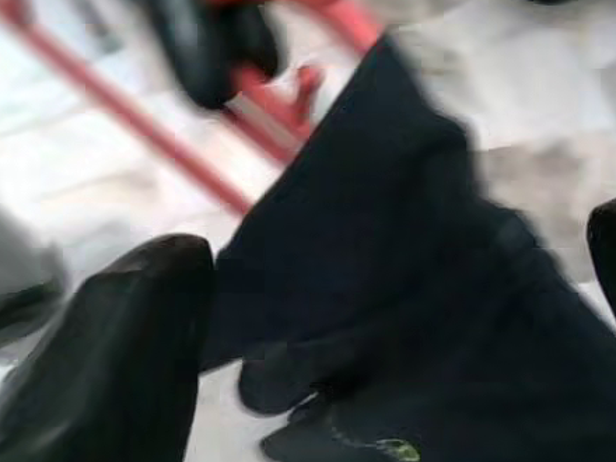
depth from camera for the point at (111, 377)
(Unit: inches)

Looks like 2.4 inches.

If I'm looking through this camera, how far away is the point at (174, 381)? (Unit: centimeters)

Close to 7.6 centimeters.

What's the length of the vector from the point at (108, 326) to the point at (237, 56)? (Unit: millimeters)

Roughly 120 millimeters in a straight line.

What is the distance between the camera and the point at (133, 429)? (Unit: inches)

Estimated at 2.5 inches.

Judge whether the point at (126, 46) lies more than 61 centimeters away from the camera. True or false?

True

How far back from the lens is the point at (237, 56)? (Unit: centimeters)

Looks like 16.9 centimeters.

